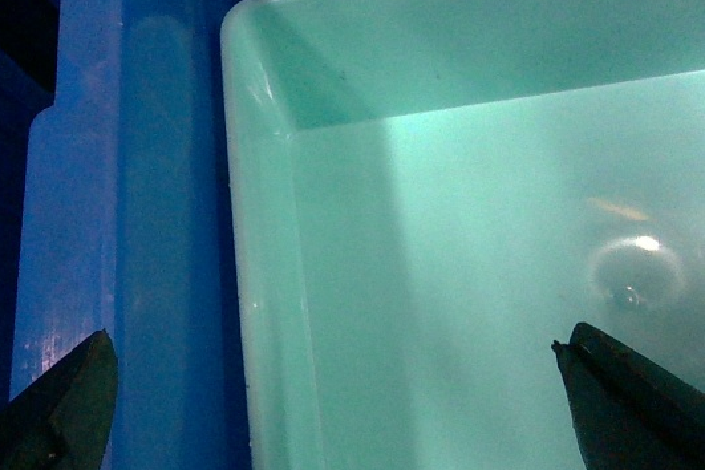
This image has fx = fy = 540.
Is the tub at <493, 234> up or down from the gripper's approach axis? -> Down
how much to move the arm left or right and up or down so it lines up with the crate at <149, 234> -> Left: 1.7 in / up: 0.3 in
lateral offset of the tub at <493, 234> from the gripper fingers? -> Right: 3.1 in
